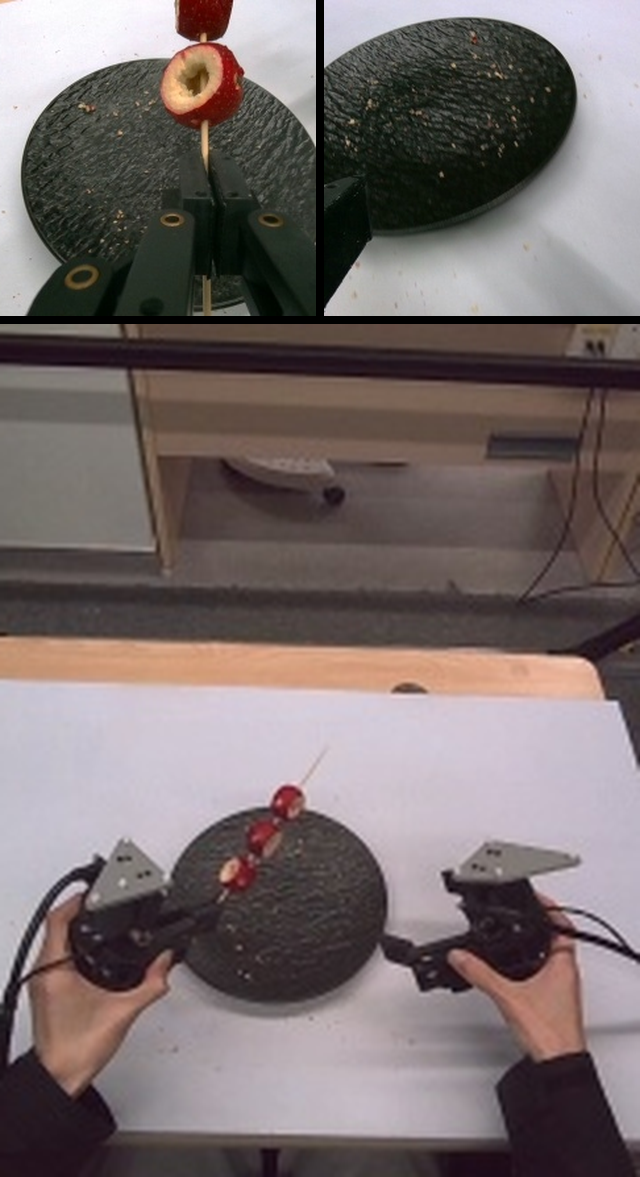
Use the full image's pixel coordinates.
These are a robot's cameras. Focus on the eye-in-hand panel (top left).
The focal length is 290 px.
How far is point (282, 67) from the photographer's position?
1.027ft

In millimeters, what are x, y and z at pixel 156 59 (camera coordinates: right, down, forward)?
(-1, -91, 264)

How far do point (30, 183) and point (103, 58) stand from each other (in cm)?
16.8

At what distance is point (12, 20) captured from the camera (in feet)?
1.065

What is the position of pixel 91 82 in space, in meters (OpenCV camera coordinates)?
(-0.055, -0.063, 0.241)

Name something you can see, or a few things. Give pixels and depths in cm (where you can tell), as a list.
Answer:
- thin wooden skewer (204, 140)
- plate (114, 163): 20.5 cm

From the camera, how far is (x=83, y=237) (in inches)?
6.47

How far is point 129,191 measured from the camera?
0.635 ft

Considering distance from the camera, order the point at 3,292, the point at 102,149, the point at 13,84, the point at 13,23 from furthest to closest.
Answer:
the point at 13,23 → the point at 13,84 → the point at 102,149 → the point at 3,292

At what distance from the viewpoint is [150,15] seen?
0.358 m

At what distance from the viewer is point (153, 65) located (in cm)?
26.2

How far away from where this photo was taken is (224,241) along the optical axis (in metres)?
0.075

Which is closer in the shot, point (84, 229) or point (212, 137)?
point (84, 229)

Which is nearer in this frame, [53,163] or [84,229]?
[84,229]

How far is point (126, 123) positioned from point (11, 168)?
0.090 metres

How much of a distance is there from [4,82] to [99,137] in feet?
0.388

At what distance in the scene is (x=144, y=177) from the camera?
0.663 feet

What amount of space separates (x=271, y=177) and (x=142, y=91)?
128 millimetres
